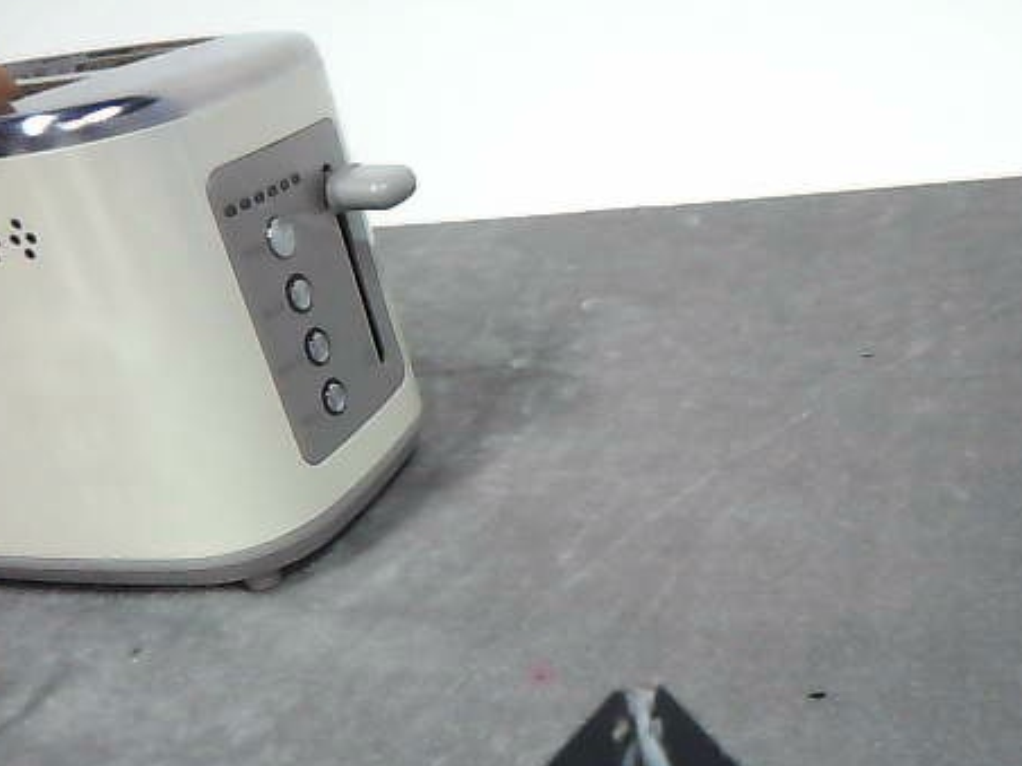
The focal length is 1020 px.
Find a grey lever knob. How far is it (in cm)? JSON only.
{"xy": [358, 184], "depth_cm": 37.5}
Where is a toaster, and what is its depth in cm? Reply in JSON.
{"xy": [157, 364], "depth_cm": 33.8}
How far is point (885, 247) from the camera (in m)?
0.629
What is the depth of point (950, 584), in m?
0.344
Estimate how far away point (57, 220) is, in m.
0.311
